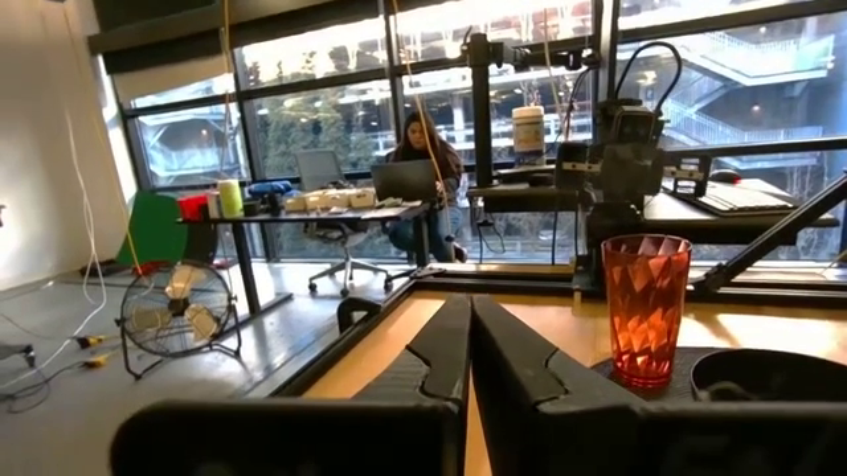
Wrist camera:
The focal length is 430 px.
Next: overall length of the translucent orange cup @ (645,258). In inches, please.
7.1 in
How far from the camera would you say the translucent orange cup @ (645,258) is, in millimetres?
450 mm
